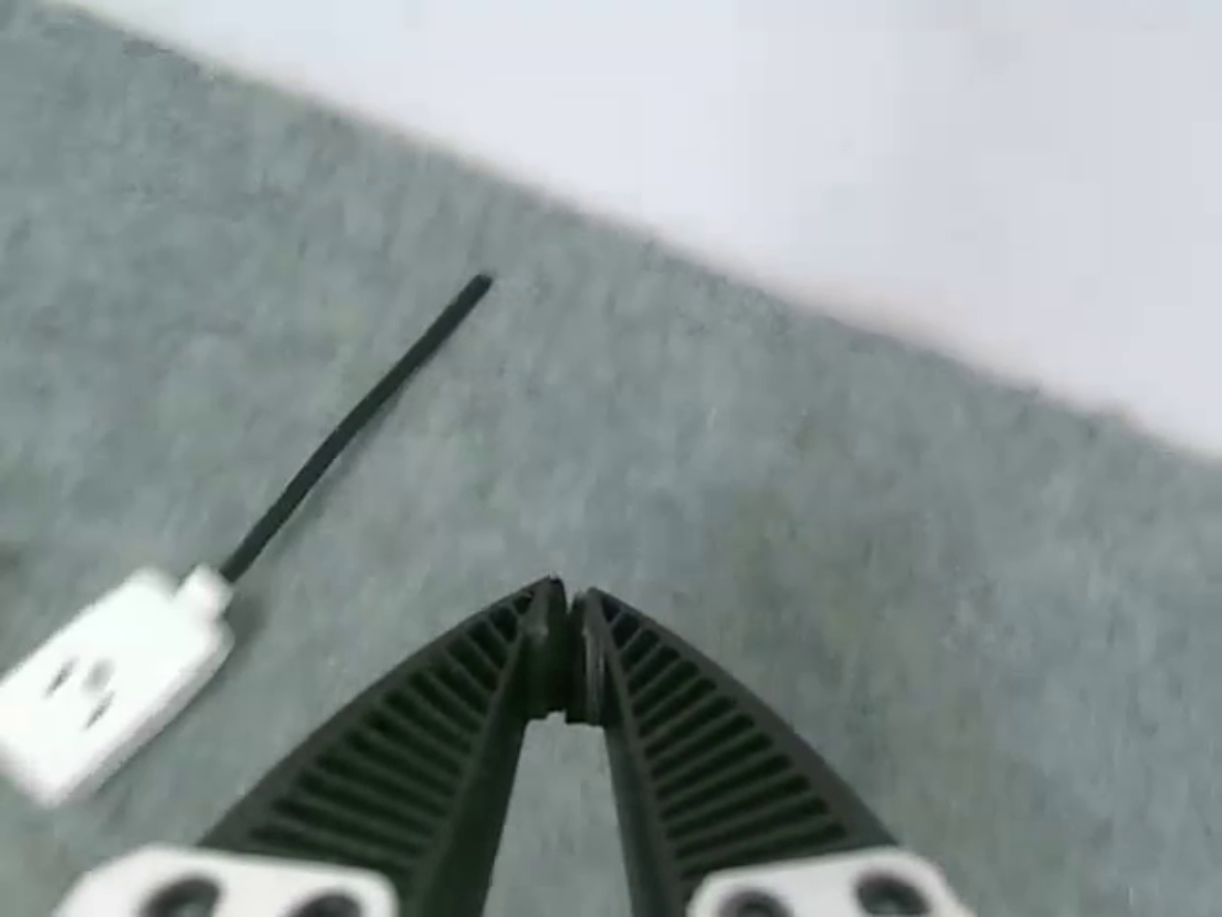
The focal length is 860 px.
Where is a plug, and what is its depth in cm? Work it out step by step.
Position in the image: (117, 673)
Opposite edges: (67, 625), (159, 727)
Size in the image = √((159 - 67)² + (727 - 625)²) = 137 px
Real size ≈ 3.2 cm
Depth = focal length · real size / size in the image = 860 · 3.2 / 137 = 20.1 cm
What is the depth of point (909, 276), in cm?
29.9
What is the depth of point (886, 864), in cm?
7.5
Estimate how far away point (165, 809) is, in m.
0.21
